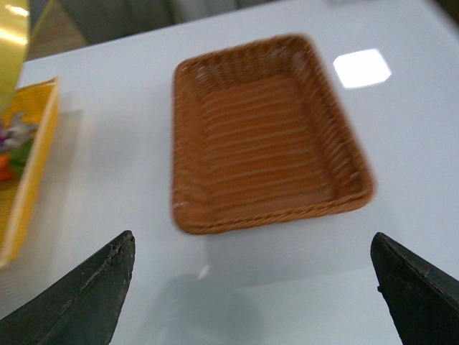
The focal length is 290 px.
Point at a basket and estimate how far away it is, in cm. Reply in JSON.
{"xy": [259, 137], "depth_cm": 46.2}
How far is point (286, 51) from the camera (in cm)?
49.5
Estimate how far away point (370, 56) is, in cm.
52.2
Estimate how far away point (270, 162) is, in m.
0.434
